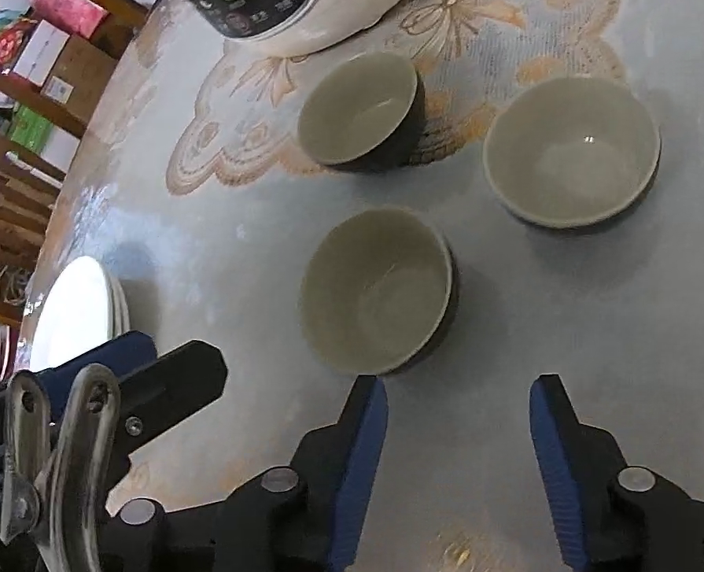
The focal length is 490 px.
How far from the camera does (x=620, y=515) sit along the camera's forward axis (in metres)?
0.066

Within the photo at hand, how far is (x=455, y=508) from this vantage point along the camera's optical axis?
15.6 cm

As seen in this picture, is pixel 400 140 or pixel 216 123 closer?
pixel 400 140

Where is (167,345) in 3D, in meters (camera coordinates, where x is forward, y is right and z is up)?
(0.271, -0.111, -0.035)

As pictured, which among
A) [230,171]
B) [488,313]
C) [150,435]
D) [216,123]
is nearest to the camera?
[150,435]

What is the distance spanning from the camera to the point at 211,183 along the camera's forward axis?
0.958ft

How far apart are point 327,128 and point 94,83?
1846 mm

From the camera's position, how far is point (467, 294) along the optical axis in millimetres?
177

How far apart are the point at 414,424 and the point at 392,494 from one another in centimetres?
2.9

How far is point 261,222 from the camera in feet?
0.830

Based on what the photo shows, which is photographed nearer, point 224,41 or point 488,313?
point 488,313

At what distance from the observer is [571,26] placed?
0.185 m

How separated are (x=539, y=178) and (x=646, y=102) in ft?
0.198

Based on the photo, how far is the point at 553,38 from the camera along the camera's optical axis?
189 millimetres

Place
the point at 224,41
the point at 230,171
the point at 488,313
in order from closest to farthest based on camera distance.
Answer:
1. the point at 488,313
2. the point at 230,171
3. the point at 224,41

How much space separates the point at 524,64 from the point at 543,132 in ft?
0.196

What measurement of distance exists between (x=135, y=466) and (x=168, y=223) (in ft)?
0.512

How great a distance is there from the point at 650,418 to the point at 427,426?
7.9 centimetres

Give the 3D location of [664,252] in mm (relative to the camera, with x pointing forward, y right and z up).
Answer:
(139, 105, 11)

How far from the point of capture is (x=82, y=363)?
16.1 cm

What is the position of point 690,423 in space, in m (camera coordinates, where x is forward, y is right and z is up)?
(0.120, 0.103, -0.046)

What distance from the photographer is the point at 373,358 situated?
17.2 cm

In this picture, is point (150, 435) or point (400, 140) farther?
point (400, 140)
